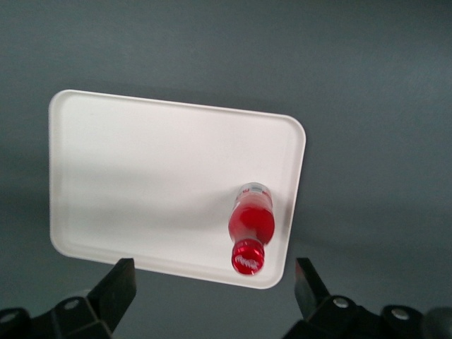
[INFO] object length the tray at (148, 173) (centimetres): 37.7
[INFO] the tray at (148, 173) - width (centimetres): 26.5
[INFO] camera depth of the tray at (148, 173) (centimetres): 40.9
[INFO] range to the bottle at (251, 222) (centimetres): 27.1
